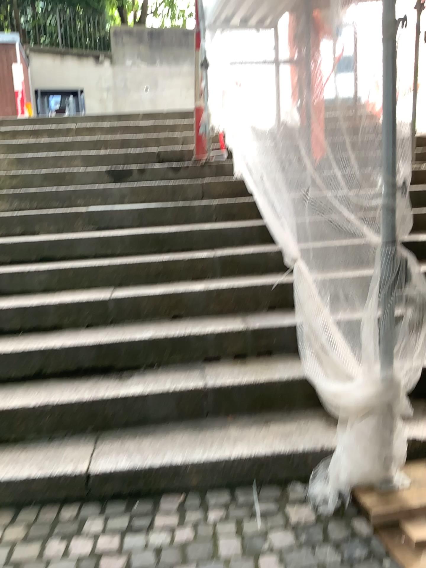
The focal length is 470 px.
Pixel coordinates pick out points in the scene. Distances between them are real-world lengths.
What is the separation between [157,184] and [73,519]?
9.46 feet

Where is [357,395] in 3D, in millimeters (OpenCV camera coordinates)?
(601, 485, 1959)

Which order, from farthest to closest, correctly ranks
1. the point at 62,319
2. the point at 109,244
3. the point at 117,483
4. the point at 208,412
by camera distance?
the point at 109,244, the point at 62,319, the point at 208,412, the point at 117,483

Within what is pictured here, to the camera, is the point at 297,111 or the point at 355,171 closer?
the point at 355,171

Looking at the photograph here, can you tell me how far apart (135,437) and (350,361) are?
1056 millimetres

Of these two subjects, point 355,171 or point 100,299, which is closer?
point 355,171

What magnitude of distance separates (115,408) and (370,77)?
183 cm

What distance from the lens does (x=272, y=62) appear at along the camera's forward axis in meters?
3.06

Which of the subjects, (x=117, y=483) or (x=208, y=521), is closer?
(x=208, y=521)

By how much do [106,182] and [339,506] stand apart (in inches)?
126

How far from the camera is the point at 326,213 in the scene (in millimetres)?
2438

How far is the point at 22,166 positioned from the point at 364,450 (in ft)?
12.4

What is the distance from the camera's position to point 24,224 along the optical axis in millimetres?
3559

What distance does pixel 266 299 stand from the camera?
2.87m

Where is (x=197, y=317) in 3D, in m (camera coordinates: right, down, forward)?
(-0.09, 0.23, 2.77)

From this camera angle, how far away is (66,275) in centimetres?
315

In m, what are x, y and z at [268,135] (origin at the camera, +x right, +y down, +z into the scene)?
(0.39, -0.98, 3.26)

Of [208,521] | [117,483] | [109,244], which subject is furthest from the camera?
[109,244]

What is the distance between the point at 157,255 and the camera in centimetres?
330

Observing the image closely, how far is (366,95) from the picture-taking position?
1.80m

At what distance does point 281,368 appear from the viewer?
242 cm

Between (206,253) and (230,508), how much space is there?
1.80 m

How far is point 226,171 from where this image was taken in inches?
170
